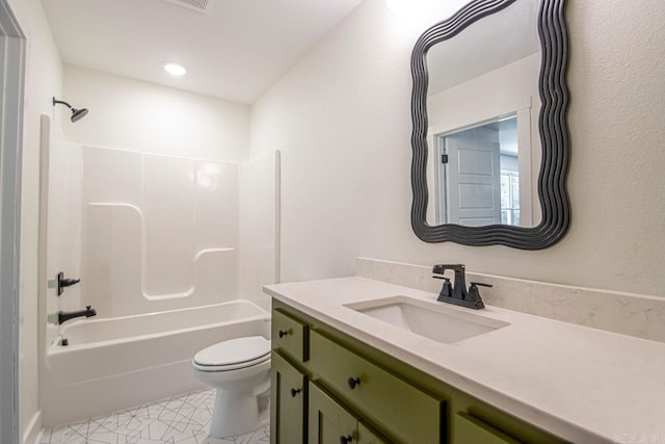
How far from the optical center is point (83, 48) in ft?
7.61

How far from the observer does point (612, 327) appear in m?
0.85

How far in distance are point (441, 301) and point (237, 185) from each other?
263 centimetres

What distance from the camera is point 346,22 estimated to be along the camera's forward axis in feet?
6.33

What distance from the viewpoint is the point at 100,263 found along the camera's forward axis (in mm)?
2643

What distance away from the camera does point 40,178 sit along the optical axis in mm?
1846

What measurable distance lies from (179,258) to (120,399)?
123 cm

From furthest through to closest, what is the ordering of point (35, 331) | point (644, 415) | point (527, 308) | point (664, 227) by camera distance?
1. point (35, 331)
2. point (527, 308)
3. point (664, 227)
4. point (644, 415)

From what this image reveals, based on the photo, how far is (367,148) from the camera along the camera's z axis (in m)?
1.75

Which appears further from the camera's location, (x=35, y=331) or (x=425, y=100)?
(x=35, y=331)

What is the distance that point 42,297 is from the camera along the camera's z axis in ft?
6.07

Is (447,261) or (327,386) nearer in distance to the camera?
(327,386)

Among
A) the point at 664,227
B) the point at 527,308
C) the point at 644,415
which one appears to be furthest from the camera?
the point at 527,308

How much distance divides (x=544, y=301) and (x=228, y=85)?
9.57 ft

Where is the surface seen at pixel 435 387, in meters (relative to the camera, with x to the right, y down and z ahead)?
(0.22, 0.35, 0.69)

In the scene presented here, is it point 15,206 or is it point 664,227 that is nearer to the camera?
point 664,227

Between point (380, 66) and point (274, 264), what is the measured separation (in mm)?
1675

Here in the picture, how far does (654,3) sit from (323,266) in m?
1.77

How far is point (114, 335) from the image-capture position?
2641mm

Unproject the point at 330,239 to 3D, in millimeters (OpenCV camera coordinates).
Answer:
(-10, 112, 2041)

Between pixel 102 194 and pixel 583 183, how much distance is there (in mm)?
3156

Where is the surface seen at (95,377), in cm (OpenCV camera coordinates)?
(-150, 99, 203)

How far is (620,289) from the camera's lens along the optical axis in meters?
0.87
